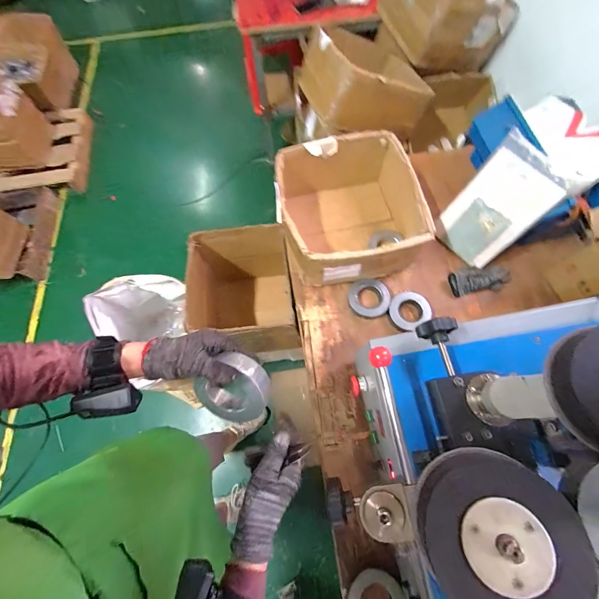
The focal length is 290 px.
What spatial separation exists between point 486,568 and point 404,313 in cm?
54.4

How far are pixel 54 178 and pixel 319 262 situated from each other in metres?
1.821

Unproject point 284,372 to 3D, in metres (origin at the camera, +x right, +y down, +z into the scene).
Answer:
(-0.067, 0.326, 1.292)

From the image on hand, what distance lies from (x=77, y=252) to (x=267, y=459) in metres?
1.746

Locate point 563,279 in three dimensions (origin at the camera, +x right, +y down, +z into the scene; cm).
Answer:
(65.1, -5.0, 71.5)

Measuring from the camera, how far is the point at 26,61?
5.715 ft

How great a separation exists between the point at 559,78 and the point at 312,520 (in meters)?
1.798

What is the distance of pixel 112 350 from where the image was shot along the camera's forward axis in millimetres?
361

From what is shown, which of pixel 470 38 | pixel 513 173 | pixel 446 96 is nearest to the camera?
pixel 513 173

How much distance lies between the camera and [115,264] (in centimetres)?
158.6

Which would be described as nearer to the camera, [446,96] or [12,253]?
[446,96]

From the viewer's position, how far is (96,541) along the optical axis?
368 mm

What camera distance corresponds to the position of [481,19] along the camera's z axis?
2.898 ft

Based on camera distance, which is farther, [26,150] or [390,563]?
[26,150]

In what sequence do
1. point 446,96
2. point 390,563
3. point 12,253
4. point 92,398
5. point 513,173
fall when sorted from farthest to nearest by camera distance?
point 12,253
point 446,96
point 513,173
point 390,563
point 92,398

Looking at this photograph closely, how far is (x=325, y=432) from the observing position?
664 mm

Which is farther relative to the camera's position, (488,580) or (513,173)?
(513,173)

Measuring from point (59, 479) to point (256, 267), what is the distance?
2.471 ft

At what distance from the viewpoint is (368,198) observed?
867 mm

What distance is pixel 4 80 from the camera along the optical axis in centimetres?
138.5

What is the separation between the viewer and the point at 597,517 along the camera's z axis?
0.262m

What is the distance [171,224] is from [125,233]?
264 mm

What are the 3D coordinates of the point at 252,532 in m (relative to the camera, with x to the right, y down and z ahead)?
(-0.051, 0.257, 0.320)
